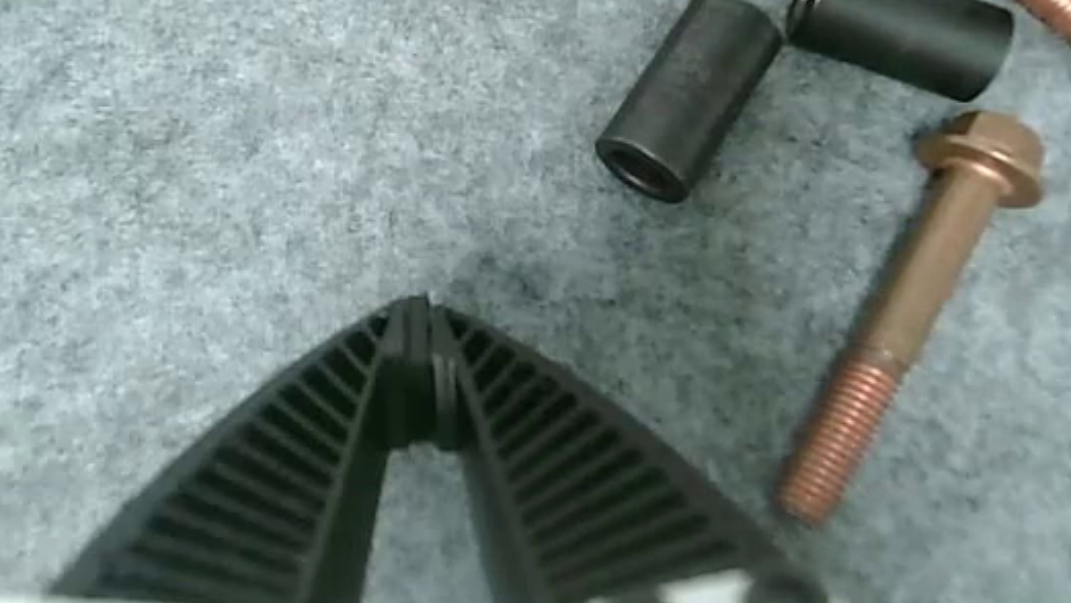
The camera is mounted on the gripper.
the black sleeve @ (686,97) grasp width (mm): 18
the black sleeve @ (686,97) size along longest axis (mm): 37
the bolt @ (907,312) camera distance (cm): 15.1
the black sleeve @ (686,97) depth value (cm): 15.4
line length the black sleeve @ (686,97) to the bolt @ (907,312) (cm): 5.0
